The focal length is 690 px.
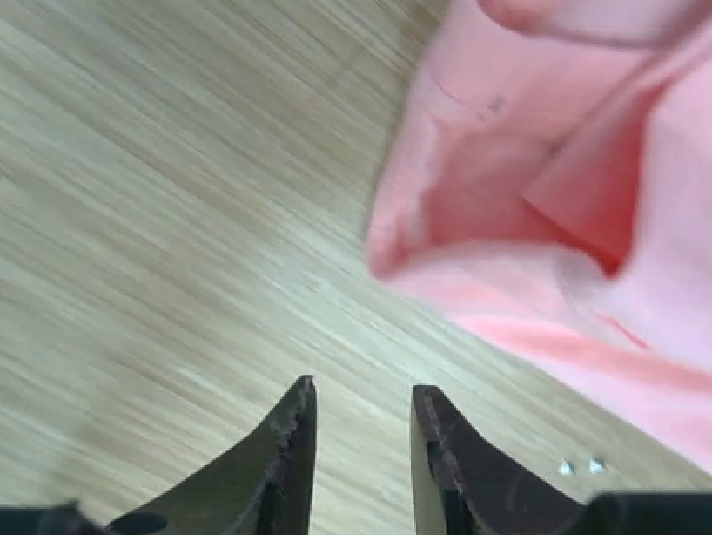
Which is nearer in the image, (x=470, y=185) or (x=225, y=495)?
(x=225, y=495)

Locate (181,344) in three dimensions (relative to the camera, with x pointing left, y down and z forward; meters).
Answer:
(0.054, 0.024, 0.215)

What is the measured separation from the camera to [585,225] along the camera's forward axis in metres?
0.19

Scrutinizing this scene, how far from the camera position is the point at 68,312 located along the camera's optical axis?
21.0 cm

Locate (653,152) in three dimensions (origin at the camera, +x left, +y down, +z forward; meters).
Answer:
(-0.079, -0.030, 0.180)

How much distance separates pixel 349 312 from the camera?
212 mm

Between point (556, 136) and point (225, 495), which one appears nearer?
point (225, 495)

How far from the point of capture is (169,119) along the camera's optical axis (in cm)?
18.5

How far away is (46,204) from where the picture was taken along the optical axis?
195mm

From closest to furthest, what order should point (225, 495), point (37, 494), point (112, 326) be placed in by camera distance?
point (225, 495)
point (112, 326)
point (37, 494)

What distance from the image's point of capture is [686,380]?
21.8cm

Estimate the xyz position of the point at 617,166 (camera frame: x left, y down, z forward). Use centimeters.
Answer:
(-7.0, -2.7, 18.2)

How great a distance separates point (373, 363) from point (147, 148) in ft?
0.31

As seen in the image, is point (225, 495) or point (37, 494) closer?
point (225, 495)

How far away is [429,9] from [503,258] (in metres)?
0.07

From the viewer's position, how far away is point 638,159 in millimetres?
180

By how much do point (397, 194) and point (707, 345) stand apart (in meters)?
0.10

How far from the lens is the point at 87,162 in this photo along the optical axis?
190 mm

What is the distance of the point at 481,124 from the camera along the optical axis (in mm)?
186

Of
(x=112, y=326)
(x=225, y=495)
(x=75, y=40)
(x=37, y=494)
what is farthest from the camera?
(x=37, y=494)

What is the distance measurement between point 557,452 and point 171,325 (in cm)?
14.0

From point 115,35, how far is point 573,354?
0.16 m

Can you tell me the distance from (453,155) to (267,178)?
5.2 cm
